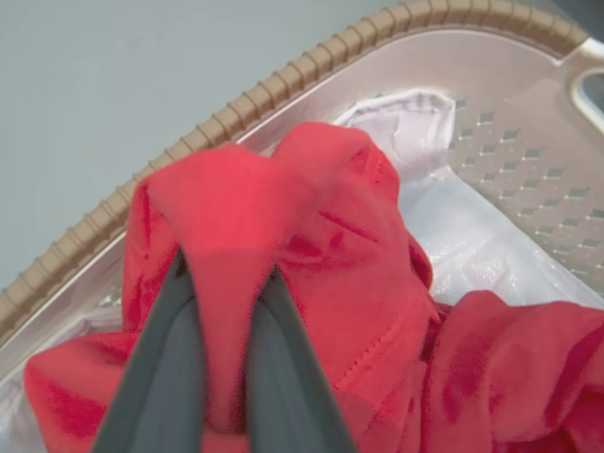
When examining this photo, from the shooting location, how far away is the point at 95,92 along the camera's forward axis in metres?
0.279

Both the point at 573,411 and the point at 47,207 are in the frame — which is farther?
the point at 47,207

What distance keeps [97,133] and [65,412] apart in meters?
0.218

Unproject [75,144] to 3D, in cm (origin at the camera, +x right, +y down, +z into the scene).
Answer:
(-15.8, -5.7, 27.0)

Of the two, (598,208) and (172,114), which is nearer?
(598,208)

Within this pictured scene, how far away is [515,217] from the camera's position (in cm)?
24.6

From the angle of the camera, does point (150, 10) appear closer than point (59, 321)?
No

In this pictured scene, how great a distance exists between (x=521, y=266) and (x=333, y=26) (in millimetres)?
211

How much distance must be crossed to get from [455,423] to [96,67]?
0.299 m

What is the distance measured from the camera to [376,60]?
17.2 cm

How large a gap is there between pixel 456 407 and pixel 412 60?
5.08 inches

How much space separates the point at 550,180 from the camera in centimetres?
21.6

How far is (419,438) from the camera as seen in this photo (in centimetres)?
13.7

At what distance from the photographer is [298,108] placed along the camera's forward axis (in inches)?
6.33

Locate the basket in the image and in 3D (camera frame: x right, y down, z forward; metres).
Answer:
(212, 125), at (-0.030, -0.034, 0.138)

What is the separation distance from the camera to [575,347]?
159mm

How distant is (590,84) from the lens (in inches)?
6.99

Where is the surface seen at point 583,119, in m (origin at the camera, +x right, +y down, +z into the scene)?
(0.109, -0.042, 0.184)
